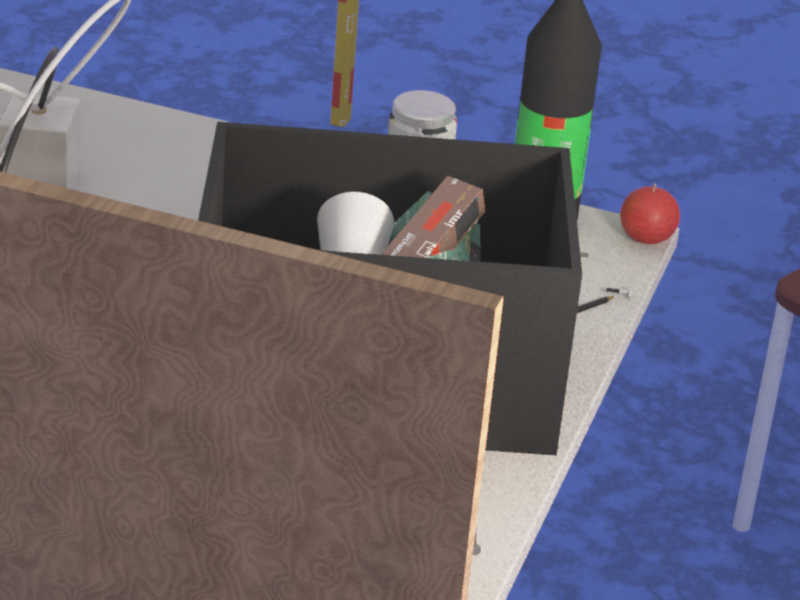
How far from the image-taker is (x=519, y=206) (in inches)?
91.93

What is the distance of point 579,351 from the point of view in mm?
2372

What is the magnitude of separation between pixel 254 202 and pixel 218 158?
121mm

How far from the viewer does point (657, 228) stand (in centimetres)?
254.3

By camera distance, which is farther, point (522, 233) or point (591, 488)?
point (591, 488)

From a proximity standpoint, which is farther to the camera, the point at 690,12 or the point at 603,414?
the point at 690,12

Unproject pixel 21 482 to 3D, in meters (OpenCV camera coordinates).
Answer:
(-0.332, 0.160, 1.878)

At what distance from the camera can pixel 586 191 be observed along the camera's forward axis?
14.385ft

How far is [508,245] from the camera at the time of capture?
236.2 centimetres

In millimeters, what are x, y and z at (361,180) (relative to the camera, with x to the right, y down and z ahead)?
(-42, -130, 2321)

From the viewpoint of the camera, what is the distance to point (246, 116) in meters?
4.549

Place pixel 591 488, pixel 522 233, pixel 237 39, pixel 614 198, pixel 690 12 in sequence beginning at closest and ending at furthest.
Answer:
pixel 522 233 → pixel 591 488 → pixel 614 198 → pixel 237 39 → pixel 690 12

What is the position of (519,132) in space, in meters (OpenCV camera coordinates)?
(0.142, -0.199, 2.547)

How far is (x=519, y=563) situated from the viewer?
2077 millimetres

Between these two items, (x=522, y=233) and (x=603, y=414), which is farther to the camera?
(x=603, y=414)

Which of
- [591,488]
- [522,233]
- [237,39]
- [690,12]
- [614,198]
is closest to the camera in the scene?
[522,233]

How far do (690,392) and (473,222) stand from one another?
1.609 metres

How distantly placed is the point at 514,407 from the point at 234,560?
43.7cm

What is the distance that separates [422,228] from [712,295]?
193.8 centimetres

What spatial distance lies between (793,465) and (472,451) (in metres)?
2.038

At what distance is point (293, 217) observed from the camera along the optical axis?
234.8cm

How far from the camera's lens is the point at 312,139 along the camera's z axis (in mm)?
2295

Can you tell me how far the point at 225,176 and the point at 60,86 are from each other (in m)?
0.317
